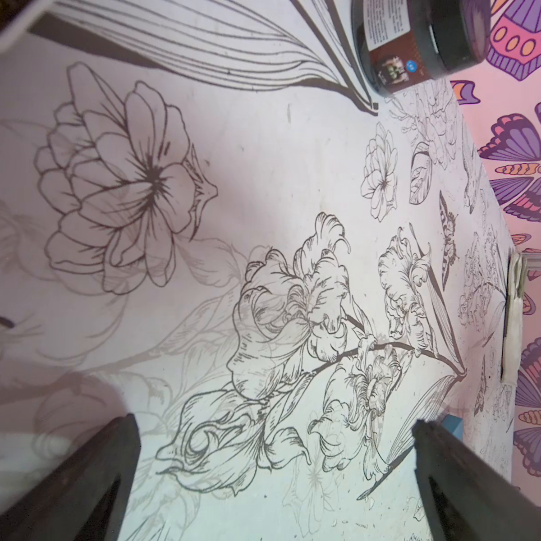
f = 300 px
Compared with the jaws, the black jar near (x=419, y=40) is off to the right.
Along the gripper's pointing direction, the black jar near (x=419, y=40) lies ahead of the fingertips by 0.140 m.
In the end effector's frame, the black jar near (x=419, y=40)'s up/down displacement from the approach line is 0.117 m up.
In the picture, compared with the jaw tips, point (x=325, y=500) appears lower.
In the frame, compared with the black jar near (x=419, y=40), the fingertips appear lower.
